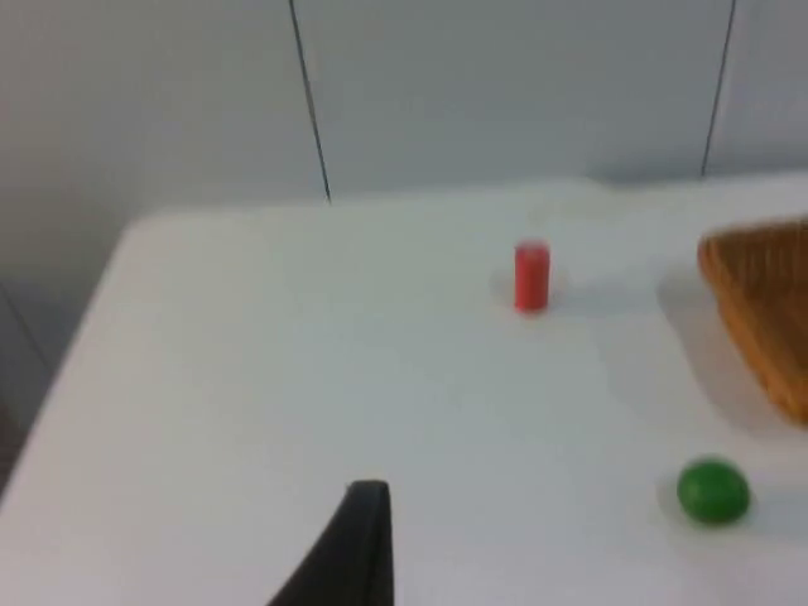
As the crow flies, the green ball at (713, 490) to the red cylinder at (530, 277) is 23.6cm.
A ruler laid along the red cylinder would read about 6.4cm.
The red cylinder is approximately 2.9cm in width.
